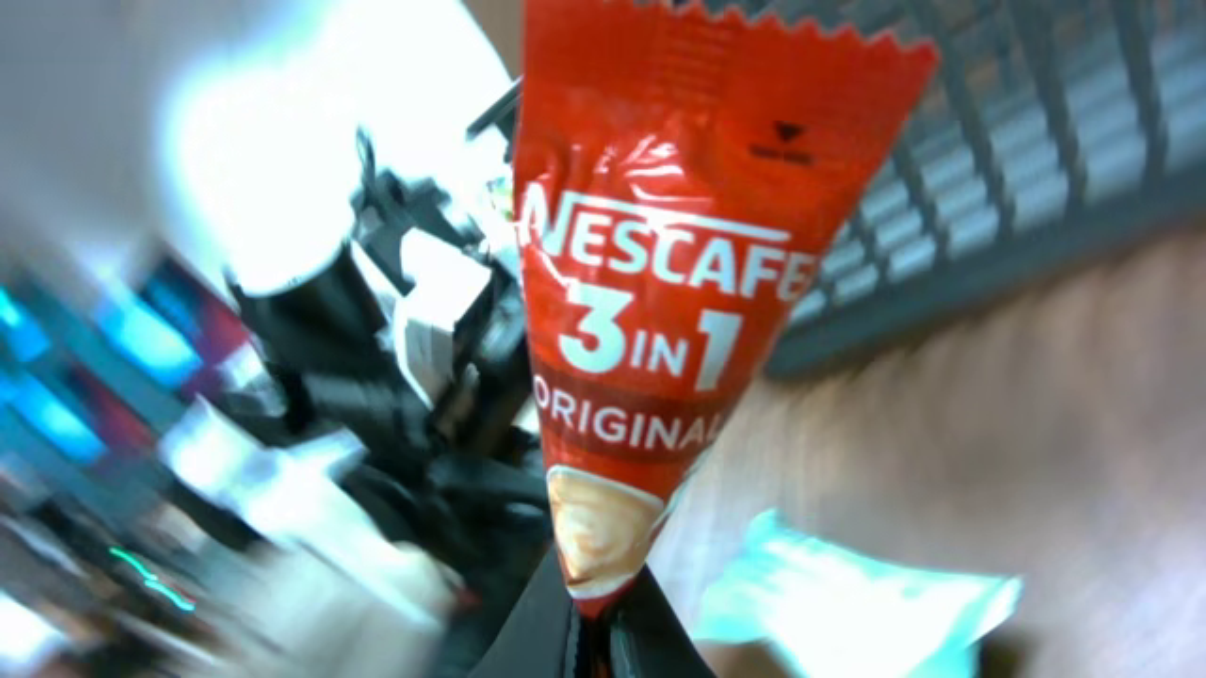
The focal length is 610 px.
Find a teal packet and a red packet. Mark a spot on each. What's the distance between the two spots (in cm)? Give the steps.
Teal packet: at (856, 614), depth ≈ 25.1 cm
Red packet: at (709, 125), depth ≈ 5.9 cm
Offset in the image plane ≈ 16.6 cm
Depth offset = 25.1 − 5.9 = 19.2 cm
Straight-line distance = √(offset in the image plane² + depth offset²) = √(16.6² + 19.2²) = 25.4 cm
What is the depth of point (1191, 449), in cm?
26.0
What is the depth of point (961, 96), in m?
0.319
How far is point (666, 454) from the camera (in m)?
0.069
